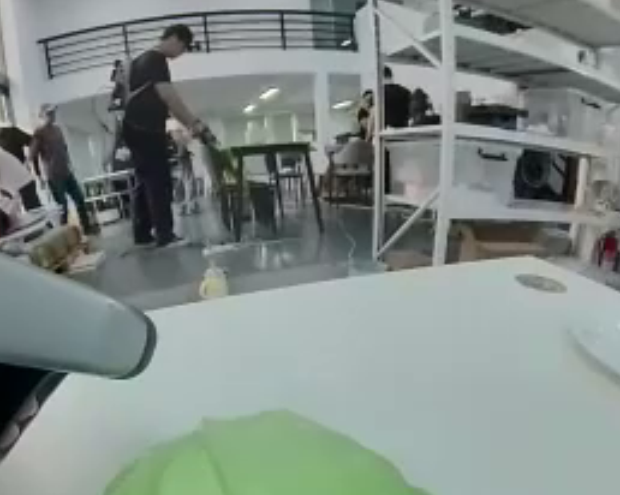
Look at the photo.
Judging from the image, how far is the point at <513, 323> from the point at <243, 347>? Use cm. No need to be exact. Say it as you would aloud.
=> twenty-three centimetres
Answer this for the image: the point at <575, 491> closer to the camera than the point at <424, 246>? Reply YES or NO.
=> YES
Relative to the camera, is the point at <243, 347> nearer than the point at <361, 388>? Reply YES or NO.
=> NO
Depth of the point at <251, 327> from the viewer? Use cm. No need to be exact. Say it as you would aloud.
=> thirty centimetres
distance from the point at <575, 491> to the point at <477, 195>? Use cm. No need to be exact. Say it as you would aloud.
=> one hundred eighty-five centimetres
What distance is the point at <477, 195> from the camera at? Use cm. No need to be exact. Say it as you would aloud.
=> one hundred eighty centimetres
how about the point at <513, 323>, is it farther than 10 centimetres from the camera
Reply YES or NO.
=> YES
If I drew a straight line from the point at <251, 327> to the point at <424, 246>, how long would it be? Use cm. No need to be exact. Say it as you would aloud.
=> two hundred twenty-two centimetres
